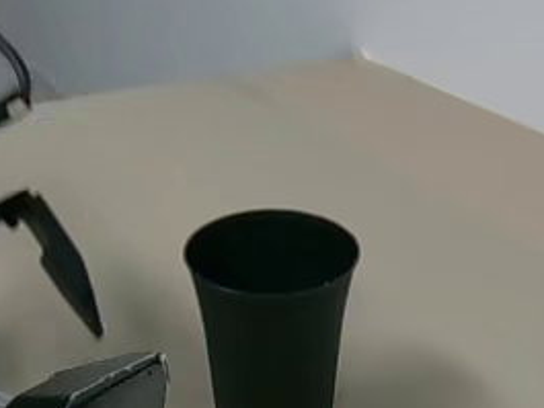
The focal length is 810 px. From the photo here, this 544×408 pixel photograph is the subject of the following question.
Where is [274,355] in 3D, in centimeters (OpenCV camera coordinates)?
(0.1, 7.1, 37.1)

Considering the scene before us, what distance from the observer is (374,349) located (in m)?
0.488

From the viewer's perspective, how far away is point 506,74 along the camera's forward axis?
85.1 cm

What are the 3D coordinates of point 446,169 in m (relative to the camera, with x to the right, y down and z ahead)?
(0.153, -0.030, 0.709)

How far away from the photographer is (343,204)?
0.662m

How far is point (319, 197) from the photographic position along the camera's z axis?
0.670 metres

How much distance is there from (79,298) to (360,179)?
33.4cm

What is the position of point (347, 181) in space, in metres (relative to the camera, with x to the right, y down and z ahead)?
(0.065, -0.018, 0.696)

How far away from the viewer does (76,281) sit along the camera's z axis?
1.388 ft

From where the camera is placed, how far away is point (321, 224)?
403mm

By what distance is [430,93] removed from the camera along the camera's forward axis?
2.880ft

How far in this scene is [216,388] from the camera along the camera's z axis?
40.1 cm

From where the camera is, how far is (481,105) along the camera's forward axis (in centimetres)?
89.4
